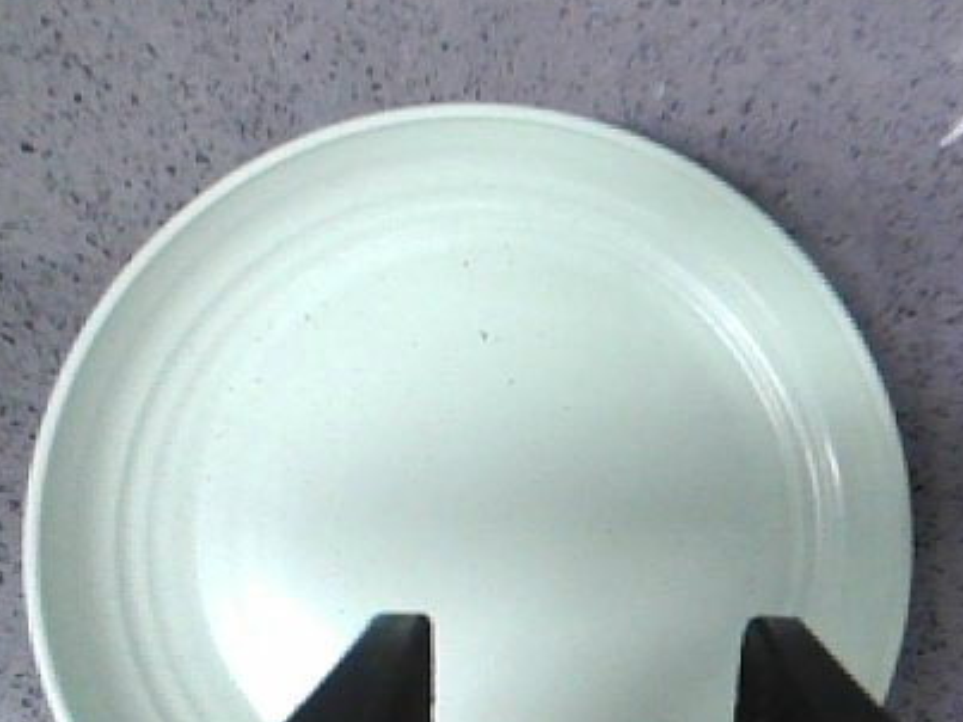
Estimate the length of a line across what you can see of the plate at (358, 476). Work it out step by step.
Real size ≈ 19.7 cm
Edges: (40, 445), (908, 531)
Size in the image = sqrt((908 - 40)^2 + (531 - 445)^2) = 872 px
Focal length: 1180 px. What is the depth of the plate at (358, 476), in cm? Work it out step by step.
Distance = focal length * real size / size in the image = 1180 * 19.7 / 872 = 26.7 cm
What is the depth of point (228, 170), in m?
0.298
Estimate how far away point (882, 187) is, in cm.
32.0
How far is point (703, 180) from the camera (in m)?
0.285
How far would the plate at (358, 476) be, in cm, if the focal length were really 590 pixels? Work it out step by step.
Distance = focal length * real size / size in the image = 590 * 19.7 / 872 = 13.3 cm
